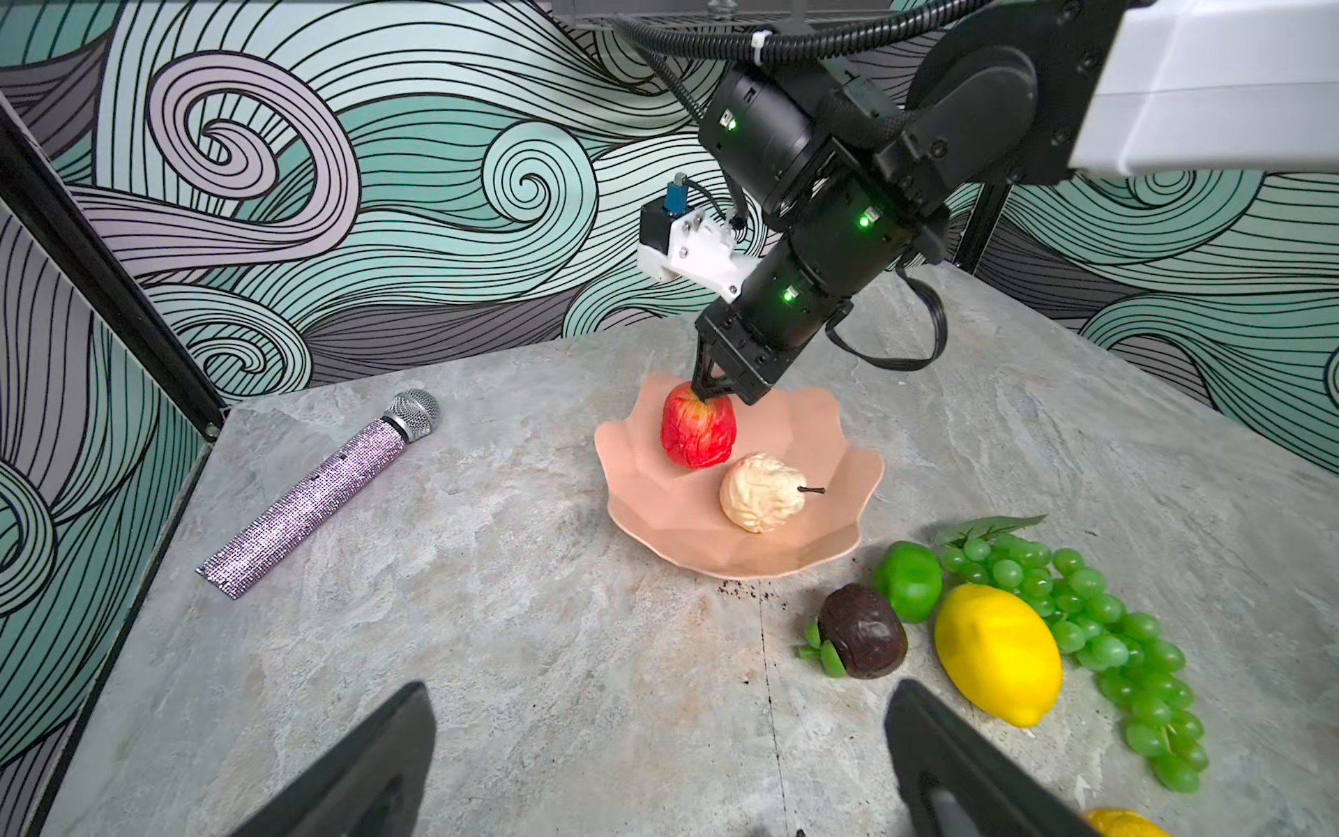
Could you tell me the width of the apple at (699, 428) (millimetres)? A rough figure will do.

68 mm.

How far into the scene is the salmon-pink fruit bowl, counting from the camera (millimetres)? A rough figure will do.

449 mm.

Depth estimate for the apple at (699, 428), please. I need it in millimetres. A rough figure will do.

406 mm.

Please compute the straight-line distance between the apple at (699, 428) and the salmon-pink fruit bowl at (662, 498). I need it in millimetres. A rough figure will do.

81 mm.

